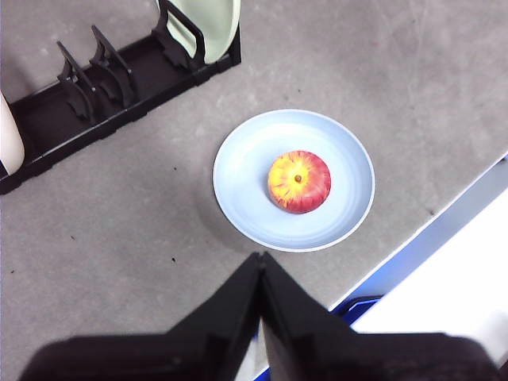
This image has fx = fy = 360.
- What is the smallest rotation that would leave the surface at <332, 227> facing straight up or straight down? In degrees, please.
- about 21 degrees
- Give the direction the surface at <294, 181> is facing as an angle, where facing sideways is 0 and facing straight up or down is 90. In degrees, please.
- about 65 degrees
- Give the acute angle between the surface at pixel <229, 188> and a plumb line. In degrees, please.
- about 68 degrees
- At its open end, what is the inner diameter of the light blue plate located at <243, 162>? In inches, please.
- about 7.4 inches
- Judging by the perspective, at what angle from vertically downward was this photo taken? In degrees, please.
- about 26 degrees
